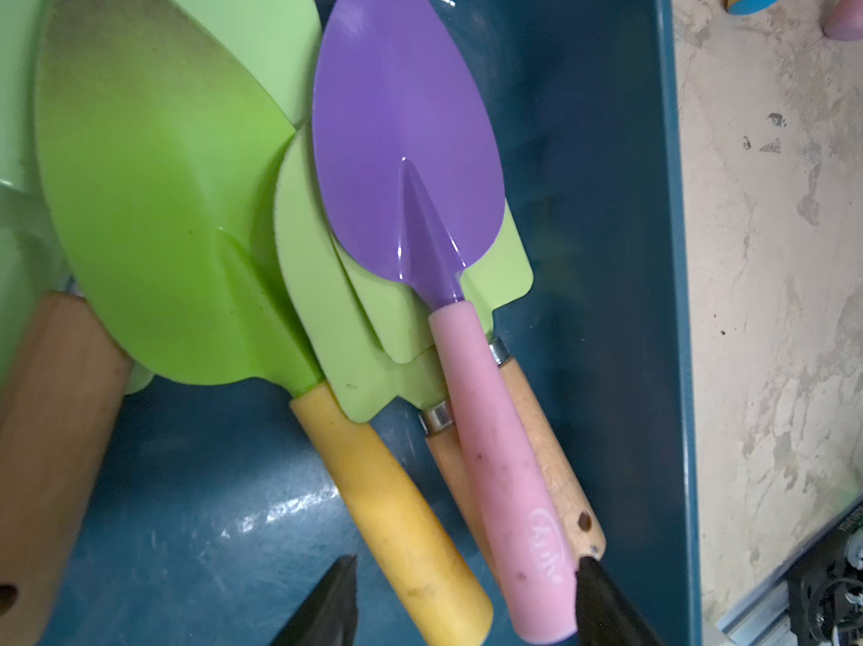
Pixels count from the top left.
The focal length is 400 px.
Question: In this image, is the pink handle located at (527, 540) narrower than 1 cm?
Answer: no

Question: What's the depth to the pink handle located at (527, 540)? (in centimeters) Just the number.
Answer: 12.4

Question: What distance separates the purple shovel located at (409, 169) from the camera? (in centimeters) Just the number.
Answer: 13.4

